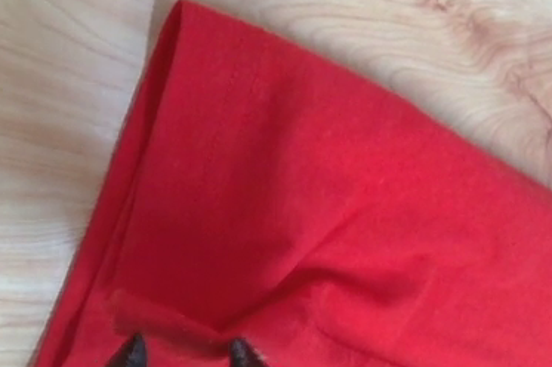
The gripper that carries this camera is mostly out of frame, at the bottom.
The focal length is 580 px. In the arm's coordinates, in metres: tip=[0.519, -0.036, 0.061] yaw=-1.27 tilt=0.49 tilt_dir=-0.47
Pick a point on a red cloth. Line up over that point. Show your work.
Red cloth: pixel (458, 312)
Spot straight below the gripper: (140, 273)
Offset right in the image ≈ 0.140 m
Offset up in the image ≈ -0.048 m
Image right, in the arm's axes = (cos(yaw), sin(yaw)) = (cos(-1.27), sin(-1.27)) = (0.296, -0.955)
Image up, in the arm's axes = (-sin(yaw), cos(yaw)) = (0.955, 0.296)
Move = offset right × image right + offset up × image up = 0.140 × (0.296, -0.955) + (-0.048) × (0.955, 0.296) = (-0.004, -0.148) m
New position = tip + move = (0.519, -0.036) + (-0.004, -0.148) = (0.515, -0.184) m
Length of the move = √((-0.004)² + (-0.148)²) = 0.148 m
Lined up already (within 0.02 m)? 0.148 ≥ 0.02, so no
